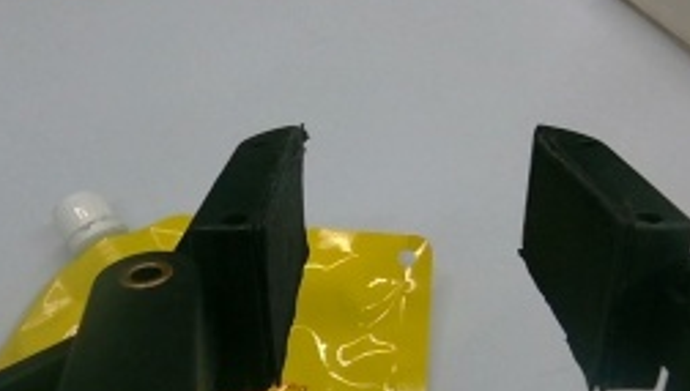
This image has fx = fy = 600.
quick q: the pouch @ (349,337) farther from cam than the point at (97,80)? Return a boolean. False
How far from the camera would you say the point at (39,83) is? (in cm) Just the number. 29.3
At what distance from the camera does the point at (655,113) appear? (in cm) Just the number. 33.9
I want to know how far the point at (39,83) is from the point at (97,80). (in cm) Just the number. 2.5
